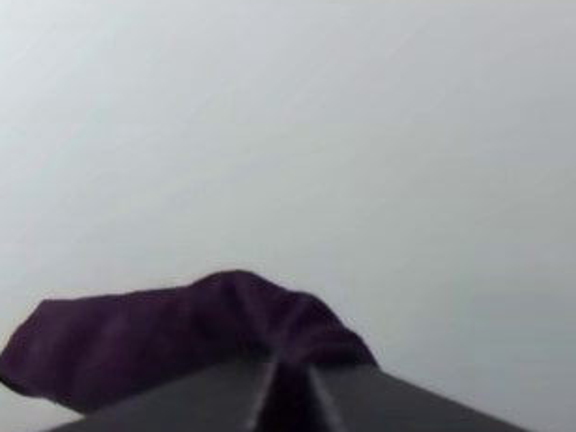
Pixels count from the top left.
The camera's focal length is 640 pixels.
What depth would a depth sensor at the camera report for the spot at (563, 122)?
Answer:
Roughly 40.0 cm from the viewpoint.
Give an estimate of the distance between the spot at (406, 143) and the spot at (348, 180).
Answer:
They're about 5.1 cm apart.
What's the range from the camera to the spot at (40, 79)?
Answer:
It's 52.7 cm away.
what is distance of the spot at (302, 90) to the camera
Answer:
45.4 cm from the camera.
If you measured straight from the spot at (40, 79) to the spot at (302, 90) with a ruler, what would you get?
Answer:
Close to 24.1 cm.
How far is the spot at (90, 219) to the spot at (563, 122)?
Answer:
Straight line: 39.5 cm.
